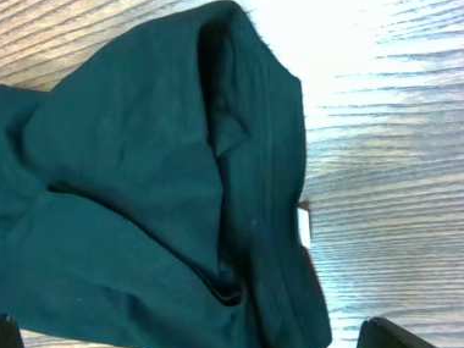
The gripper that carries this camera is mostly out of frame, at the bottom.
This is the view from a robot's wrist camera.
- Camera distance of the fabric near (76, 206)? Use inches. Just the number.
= 11.5
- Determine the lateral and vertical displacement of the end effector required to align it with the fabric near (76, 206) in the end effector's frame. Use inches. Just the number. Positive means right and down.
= (-3.3, 2.4)
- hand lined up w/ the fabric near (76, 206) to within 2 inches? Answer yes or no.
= no
